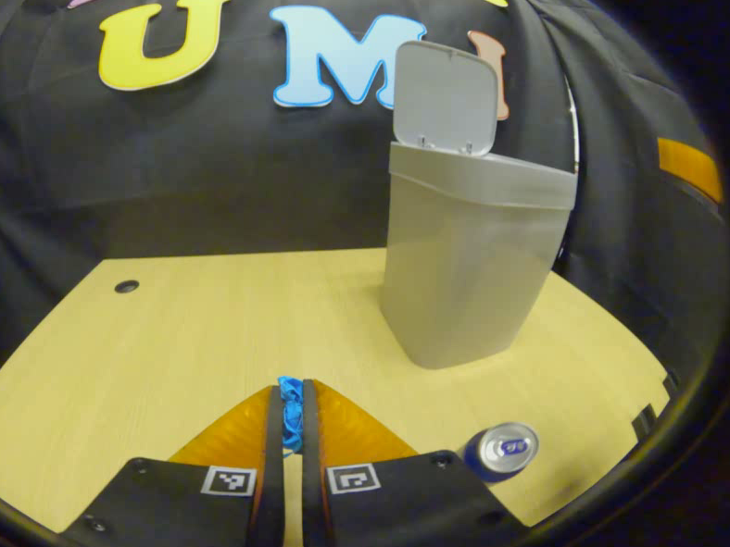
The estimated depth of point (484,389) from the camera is 38.1 cm.
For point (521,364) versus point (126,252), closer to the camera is point (521,364).
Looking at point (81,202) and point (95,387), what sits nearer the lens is point (95,387).
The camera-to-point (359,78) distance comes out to 57.3 cm.
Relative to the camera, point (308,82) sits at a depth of 54.7 cm.
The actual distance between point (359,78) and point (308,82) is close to 12.7 cm.
